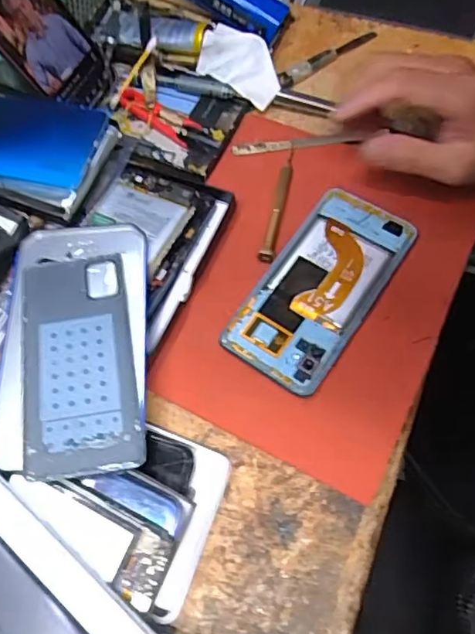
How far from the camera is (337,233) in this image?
1.387 feet

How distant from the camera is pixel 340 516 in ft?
1.176

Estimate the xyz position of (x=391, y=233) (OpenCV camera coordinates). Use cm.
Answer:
(11.1, -6.2, 42.4)

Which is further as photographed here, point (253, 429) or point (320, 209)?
point (320, 209)

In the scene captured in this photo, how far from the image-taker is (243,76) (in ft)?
1.527

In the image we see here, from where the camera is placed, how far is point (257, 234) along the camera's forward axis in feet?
1.452

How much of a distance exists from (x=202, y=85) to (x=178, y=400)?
274mm

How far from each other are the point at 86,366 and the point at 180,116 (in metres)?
0.247

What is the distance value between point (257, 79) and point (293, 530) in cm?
34.6

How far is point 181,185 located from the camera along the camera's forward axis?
0.434 m

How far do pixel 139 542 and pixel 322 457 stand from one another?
0.416 ft

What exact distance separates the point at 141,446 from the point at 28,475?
0.068 m

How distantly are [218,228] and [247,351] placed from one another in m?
0.104

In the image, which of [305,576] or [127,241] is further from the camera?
[127,241]

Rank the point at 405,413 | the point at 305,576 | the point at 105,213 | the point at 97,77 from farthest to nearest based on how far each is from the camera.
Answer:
the point at 97,77
the point at 105,213
the point at 405,413
the point at 305,576

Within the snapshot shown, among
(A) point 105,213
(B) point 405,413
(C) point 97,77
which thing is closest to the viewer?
(B) point 405,413

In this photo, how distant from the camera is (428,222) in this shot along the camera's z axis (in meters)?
0.435

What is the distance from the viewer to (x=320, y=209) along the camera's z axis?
0.434 m

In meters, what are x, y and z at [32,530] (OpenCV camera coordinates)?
(-0.119, 0.123, 0.316)

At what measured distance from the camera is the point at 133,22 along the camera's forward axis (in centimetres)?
51.0

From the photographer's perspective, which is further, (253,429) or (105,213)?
(105,213)

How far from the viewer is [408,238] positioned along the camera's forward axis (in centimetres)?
42.2

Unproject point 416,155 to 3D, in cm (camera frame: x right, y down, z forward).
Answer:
(11.8, -10.9, 38.7)
